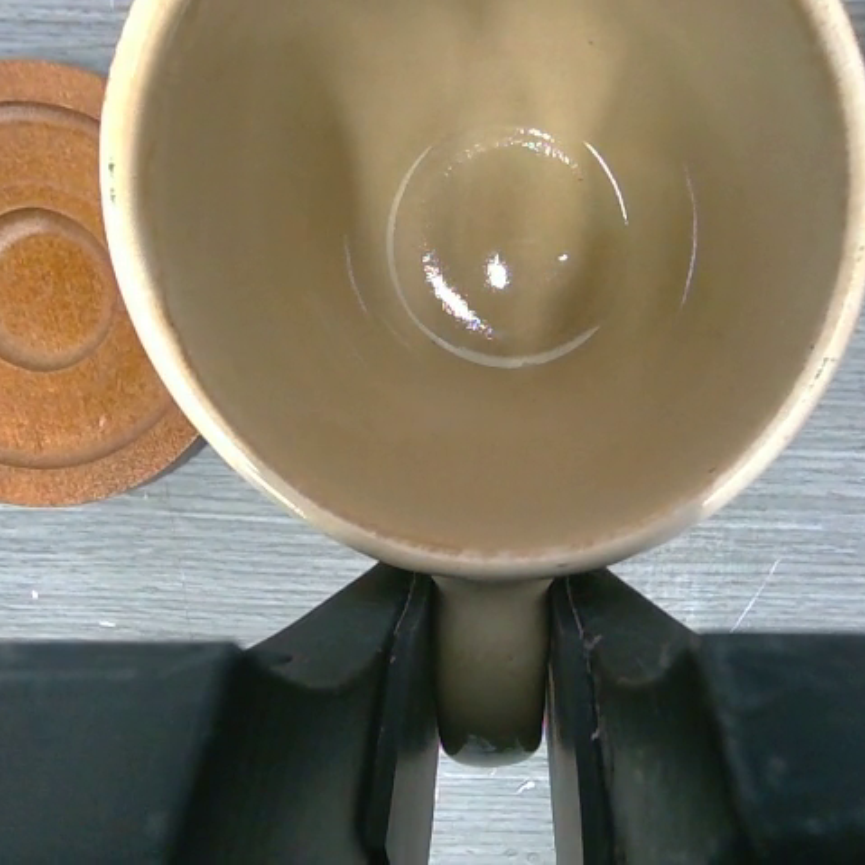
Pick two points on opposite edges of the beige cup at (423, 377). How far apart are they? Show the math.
Real size ≈ 7.7 cm
Edges: (163, 377), (829, 377)
Size in the image = 829 - 163 = 666 px
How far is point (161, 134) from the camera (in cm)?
8.1
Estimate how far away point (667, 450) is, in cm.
9.7
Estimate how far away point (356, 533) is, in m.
0.086
